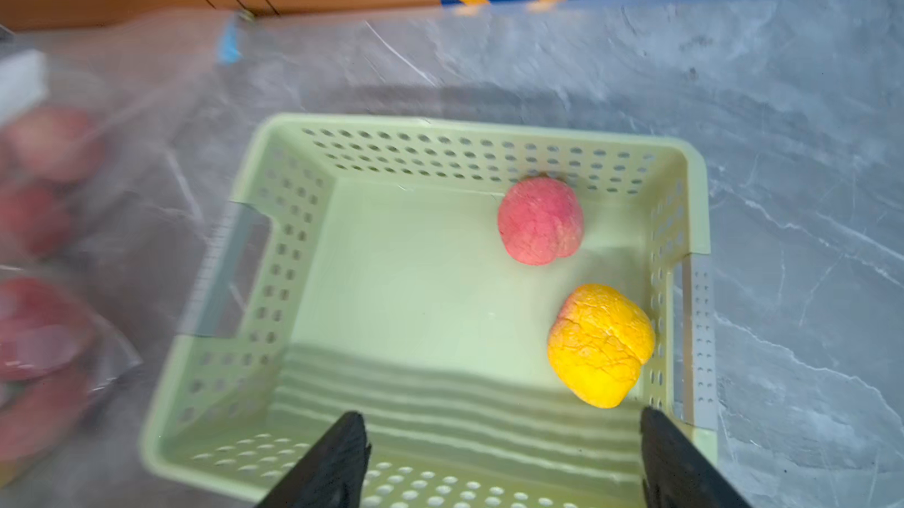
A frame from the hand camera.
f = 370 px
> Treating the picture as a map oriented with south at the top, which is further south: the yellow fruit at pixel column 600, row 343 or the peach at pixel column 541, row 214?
the peach
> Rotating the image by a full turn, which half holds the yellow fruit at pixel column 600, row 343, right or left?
right
